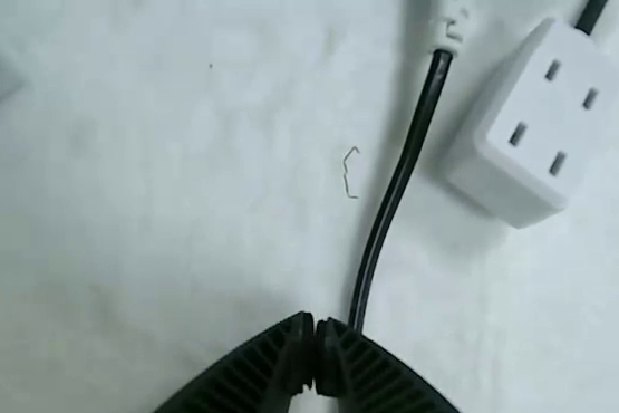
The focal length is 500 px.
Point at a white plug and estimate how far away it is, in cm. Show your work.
Pixel: (528, 140)
Edges: (489, 210), (587, 35)
Span in the image = √((587 - 489)² + (210 - 35)²) = 201 px
True span ≈ 5.0 cm
Depth = focal length × true span / span in the image = 500 × 5.0 / 201 = 12.4 cm
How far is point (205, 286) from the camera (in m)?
0.13
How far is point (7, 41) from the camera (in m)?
0.12
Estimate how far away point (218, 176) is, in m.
0.13
